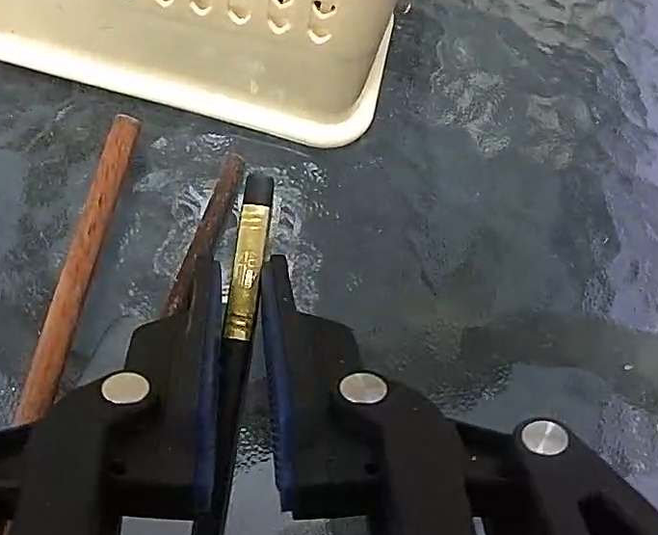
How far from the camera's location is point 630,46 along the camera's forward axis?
0.632 feet

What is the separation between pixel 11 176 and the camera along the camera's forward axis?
0.452ft

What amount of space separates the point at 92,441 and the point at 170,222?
0.080 metres

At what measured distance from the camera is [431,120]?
0.164 meters

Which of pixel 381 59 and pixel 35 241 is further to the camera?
pixel 381 59

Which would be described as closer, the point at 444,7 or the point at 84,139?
the point at 84,139

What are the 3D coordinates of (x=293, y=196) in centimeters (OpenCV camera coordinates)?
(-0.9, -1.8, 14.9)

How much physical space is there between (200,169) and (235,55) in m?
0.032

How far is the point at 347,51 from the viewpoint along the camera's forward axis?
0.404 ft

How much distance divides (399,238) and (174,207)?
56mm

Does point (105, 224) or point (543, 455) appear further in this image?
point (105, 224)

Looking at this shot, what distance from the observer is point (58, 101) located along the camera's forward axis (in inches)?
5.83

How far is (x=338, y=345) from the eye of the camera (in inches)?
3.91

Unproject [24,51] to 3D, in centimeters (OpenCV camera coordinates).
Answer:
(-8.7, -5.9, 14.5)

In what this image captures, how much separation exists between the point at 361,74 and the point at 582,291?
83mm

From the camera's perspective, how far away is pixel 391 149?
0.158 metres

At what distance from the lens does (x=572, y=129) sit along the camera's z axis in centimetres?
17.2

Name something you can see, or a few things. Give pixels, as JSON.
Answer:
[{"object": "gold band", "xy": [249, 259]}]
